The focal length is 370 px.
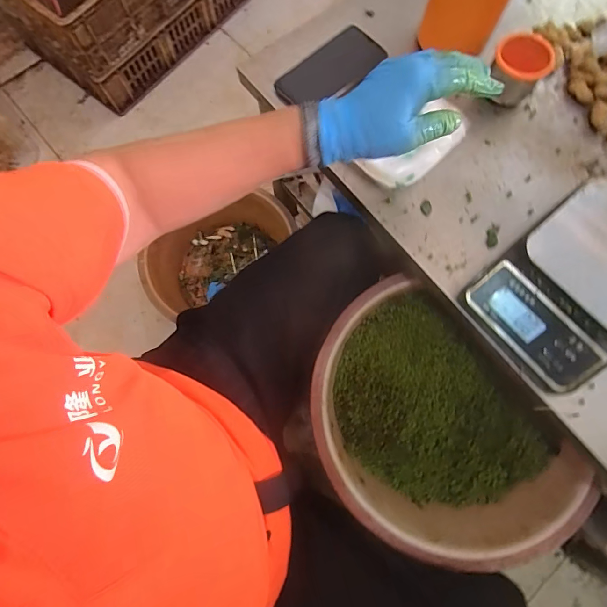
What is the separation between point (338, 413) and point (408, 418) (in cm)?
10.2

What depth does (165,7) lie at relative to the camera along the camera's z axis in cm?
100.7

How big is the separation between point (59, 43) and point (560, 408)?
51.25 inches

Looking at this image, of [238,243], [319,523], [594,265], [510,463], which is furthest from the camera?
[238,243]

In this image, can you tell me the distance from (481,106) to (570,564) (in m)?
0.891

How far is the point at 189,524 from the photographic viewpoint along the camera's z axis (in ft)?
0.862

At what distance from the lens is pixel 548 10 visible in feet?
1.845

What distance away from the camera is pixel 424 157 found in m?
0.465

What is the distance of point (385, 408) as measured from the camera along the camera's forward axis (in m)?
0.543

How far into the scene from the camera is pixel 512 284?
0.408 meters

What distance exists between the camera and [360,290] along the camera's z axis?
519mm

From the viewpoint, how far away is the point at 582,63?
0.526m

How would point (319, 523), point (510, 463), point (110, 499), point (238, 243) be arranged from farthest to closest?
point (238, 243) → point (510, 463) → point (319, 523) → point (110, 499)

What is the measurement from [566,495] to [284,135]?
1.745 ft

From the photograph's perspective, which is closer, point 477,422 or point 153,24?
point 477,422

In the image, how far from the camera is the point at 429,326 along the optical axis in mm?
526

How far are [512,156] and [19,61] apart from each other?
1442 millimetres

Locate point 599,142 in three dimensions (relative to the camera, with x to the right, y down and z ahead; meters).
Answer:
(0.392, -0.213, 0.495)

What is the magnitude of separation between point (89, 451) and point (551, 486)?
1.798ft

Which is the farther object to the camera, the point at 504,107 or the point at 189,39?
the point at 189,39

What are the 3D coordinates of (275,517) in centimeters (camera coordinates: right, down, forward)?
(-2.9, 22.0, 38.4)

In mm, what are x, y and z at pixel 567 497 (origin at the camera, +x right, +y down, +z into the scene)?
(325, 238, 459)

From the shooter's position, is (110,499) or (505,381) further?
(505,381)
